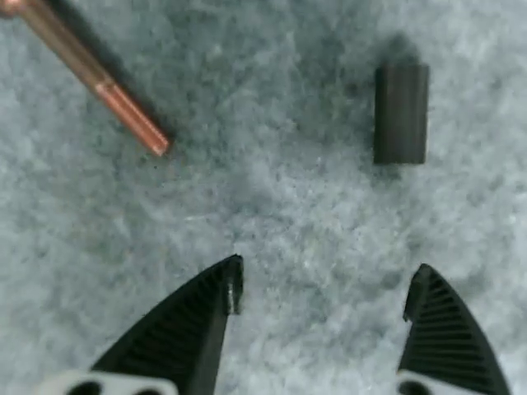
What does the black cylindrical sleeve measure lengthwise? A rough figure will do. 3 cm.
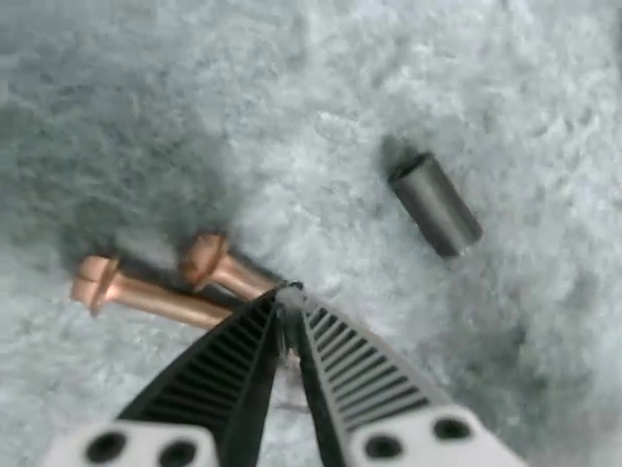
What does the sleeve measure lengthwise? A rough figure will do. 4 cm.
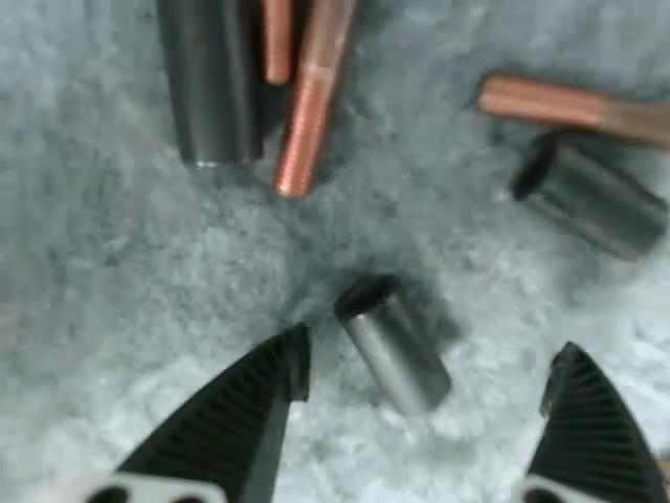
What does the short grey sleeve measure lengthwise? A rough figure will do. 4 cm.
